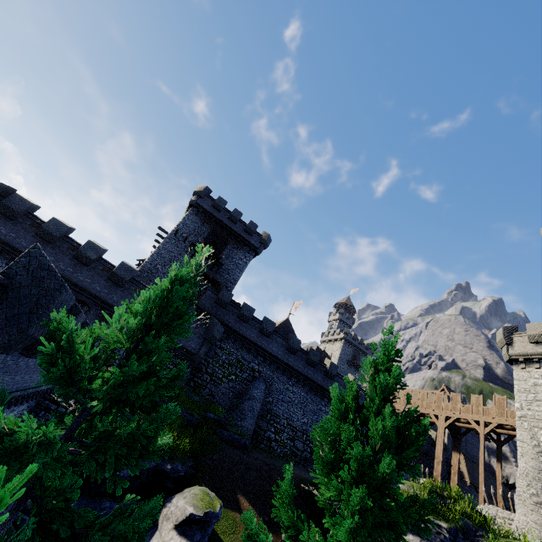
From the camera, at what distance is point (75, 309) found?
28.9 ft

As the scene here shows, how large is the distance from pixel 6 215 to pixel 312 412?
33546mm

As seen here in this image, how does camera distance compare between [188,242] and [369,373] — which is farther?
[188,242]

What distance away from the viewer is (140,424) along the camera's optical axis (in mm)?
5176

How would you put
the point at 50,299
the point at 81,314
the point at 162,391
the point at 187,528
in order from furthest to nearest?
the point at 187,528, the point at 81,314, the point at 50,299, the point at 162,391

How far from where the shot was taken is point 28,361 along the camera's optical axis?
9141 mm

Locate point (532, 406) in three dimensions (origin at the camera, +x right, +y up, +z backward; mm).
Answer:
(21074, -10964, -21859)

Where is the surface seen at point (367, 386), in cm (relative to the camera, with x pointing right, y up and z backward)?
(233, -277, -650)

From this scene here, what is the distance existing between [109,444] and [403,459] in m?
5.88

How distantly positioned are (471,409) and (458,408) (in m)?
1.26

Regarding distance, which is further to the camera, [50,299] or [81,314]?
[81,314]

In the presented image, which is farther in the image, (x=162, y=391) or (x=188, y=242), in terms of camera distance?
(x=188, y=242)

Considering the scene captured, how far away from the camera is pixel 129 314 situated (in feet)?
21.4

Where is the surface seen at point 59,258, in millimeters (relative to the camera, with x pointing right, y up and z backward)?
(-16568, 963, -21250)

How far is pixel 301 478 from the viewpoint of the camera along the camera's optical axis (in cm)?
1886

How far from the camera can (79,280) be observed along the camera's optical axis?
843 inches

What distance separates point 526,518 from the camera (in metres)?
18.3

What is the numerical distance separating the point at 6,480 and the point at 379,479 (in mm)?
5922

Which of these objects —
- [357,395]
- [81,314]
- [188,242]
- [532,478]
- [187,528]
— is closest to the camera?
[357,395]

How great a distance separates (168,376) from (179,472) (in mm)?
11928

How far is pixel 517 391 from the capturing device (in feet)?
76.1

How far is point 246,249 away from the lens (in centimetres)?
3562

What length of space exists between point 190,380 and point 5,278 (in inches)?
892
